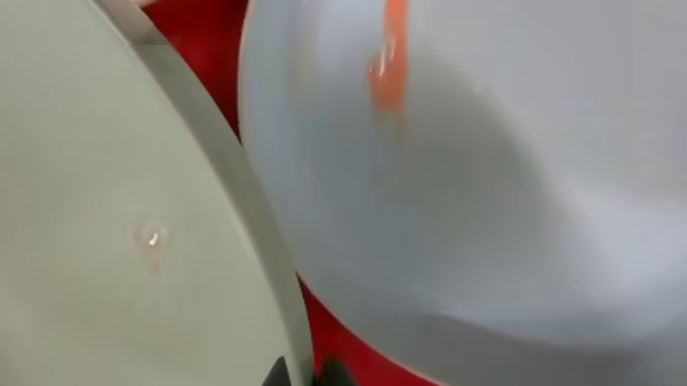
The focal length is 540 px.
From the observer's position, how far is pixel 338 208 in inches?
7.22

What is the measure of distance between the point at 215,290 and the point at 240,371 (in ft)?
0.057

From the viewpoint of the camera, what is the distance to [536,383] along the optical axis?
0.169 m

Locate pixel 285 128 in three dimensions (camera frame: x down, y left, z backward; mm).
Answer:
(-21, 20, -179)

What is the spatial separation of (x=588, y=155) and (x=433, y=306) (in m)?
0.069

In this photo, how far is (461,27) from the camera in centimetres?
17.8

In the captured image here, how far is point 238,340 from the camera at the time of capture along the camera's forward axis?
3.90 inches

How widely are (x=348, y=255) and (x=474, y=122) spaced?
0.061 meters

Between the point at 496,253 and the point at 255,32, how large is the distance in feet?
0.351

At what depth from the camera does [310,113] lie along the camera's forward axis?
0.181 meters

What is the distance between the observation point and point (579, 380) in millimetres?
167

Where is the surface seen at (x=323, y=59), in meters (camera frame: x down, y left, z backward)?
(-0.045, 0.007, -0.180)

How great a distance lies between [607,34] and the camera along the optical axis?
171 millimetres

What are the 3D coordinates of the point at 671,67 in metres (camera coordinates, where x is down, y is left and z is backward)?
(-0.038, -0.098, -0.166)

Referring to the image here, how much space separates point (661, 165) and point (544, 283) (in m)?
0.050

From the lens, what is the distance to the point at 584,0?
0.172 m

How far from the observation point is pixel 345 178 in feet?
0.602

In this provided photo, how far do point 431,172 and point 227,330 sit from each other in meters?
0.104
